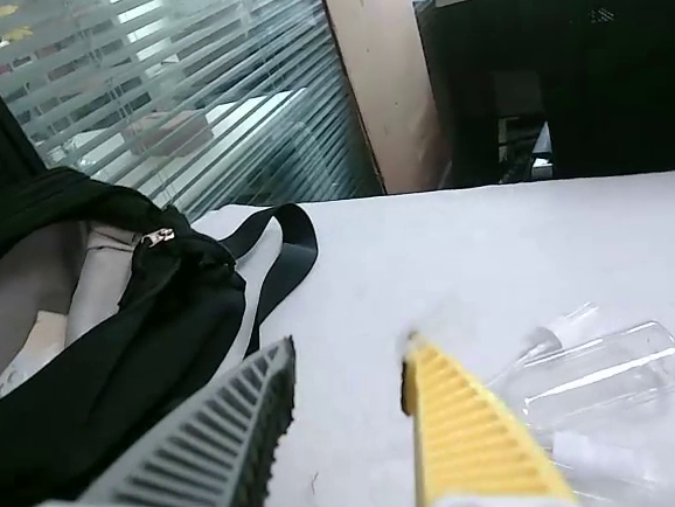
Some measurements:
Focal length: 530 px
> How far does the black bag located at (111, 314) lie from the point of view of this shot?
Maybe 0.406 m.
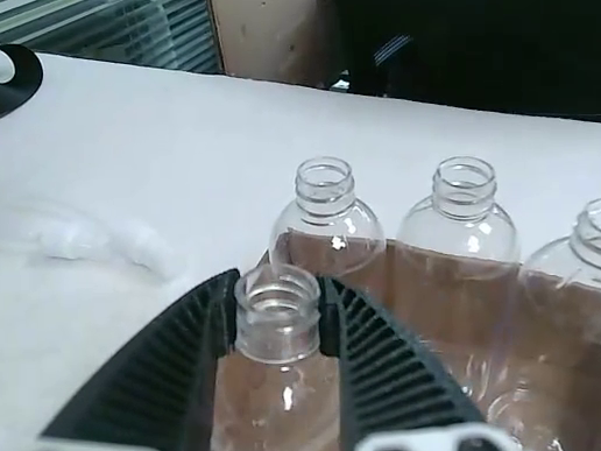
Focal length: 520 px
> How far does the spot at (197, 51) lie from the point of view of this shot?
Maybe 1.049 m.
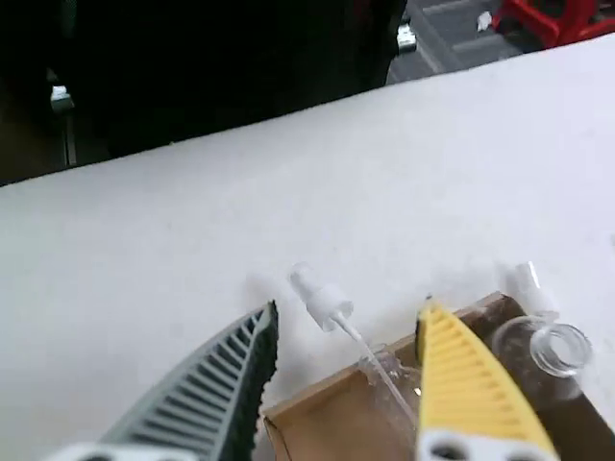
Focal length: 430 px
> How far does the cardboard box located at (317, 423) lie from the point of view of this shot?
Maybe 0.265 m.
